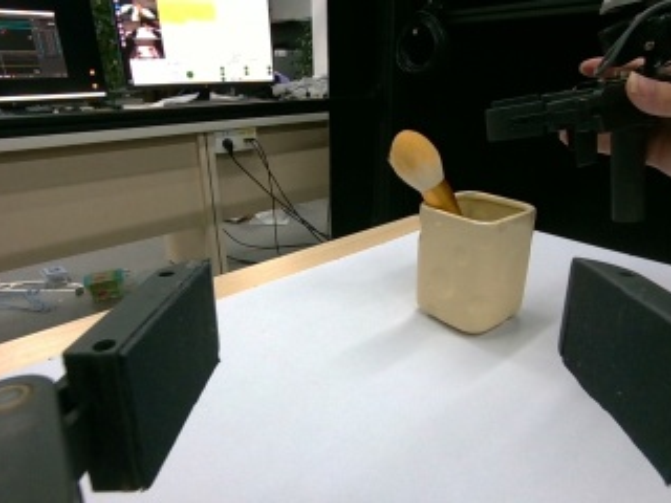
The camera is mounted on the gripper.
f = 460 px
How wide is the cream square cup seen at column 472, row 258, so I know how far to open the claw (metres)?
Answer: Maybe 0.100 m.
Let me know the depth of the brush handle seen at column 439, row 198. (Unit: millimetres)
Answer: I'd estimate 406 mm.
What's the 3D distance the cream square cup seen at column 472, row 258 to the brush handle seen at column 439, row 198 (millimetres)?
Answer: Somewhere around 64 mm.
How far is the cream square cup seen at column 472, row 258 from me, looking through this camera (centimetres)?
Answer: It's roughly 38.0 cm from the lens.
